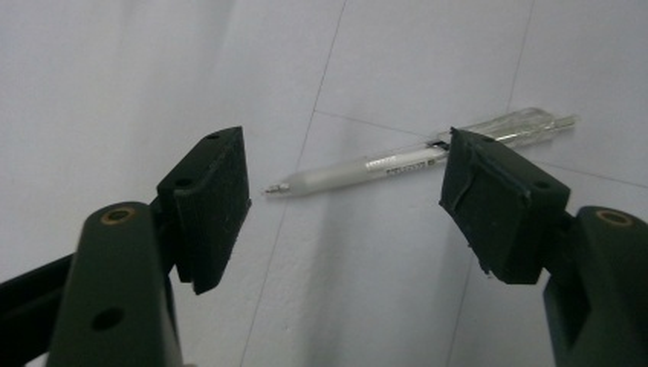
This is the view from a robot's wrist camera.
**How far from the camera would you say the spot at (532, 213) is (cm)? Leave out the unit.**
7.5

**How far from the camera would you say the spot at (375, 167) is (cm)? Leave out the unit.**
16.3

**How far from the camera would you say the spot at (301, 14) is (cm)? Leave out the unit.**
18.0

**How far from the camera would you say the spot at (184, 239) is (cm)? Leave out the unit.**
7.9

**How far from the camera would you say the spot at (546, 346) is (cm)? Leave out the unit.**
14.3

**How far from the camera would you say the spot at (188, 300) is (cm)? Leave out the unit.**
17.2

